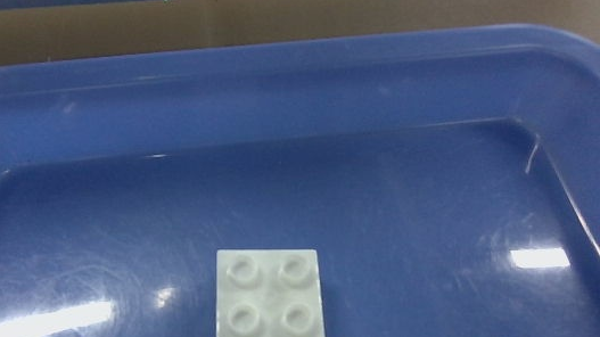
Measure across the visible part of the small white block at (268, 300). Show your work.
Actual size ≈ 3.1 cm
Edge pixels: (217, 301), (321, 299)
Size in pixels = √((321 − 217)² + (301 − 299)²) = 104 px
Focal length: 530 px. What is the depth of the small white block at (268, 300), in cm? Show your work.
Depth = focal length × actual size ÷ size in pixels = 530 × 3.1 ÷ 104 = 15.8 cm
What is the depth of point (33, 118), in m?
0.19
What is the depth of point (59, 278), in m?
0.18
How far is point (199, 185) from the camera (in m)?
0.20
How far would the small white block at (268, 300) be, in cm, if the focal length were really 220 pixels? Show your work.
Depth = focal length × actual size ÷ size in pixels = 220 × 3.1 ÷ 104 = 6.6 cm
